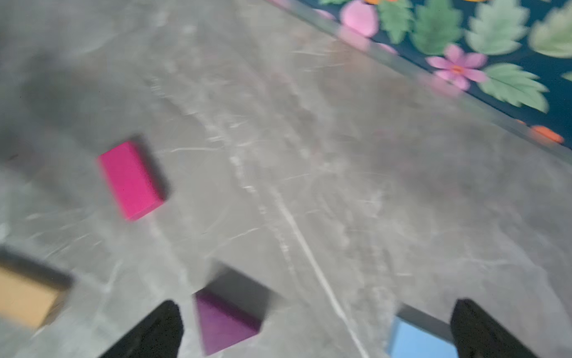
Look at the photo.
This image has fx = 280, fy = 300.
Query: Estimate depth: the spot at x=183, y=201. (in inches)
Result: 10.4 inches
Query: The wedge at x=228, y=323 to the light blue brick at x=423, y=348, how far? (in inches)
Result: 6.4 inches
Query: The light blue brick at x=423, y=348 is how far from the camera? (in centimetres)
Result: 23.6 centimetres
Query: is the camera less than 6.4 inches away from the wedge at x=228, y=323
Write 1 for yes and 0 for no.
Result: 0
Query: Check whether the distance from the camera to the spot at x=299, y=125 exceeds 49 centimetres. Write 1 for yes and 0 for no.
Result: 0
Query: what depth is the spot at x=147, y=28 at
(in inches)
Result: 11.7 inches
